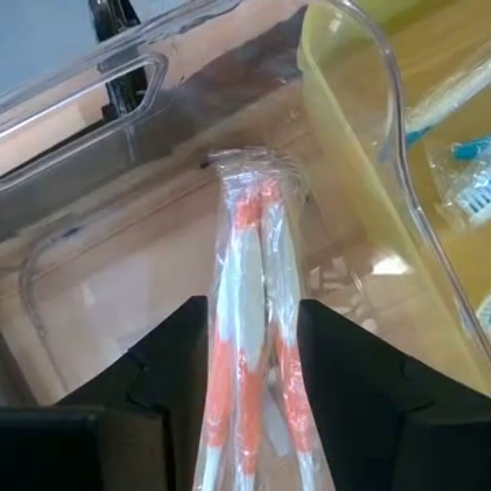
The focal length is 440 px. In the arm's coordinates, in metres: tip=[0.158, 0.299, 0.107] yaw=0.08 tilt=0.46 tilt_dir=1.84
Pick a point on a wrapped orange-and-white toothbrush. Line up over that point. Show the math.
Wrapped orange-and-white toothbrush: pixel (242, 292)
Where the gripper would land: (255, 314)
Gap right in the picture ≈ -0.005 m
Gap up in the picture ≈ 0.008 m
Picture right, in the arm's axes = (cos(yaw), sin(yaw)) = (cos(0.08), sin(0.08)) = (0.997, 0.080)
Picture up, in the arm's axes = (-sin(yaw), cos(yaw)) = (-0.080, 0.997)
Move = gap right × picture right + gap up × picture up = -0.005 × (0.997, 0.080) + 0.008 × (-0.080, 0.997) = (-0.006, 0.008) m
New position = tip + move = (0.158, 0.299) + (-0.006, 0.008) = (0.152, 0.307) m
Distance to move = √((-0.006)² + 0.008²) = 0.010 m
Lined up before the move (within 0.02 m)? 0.010 < 0.02, so yes
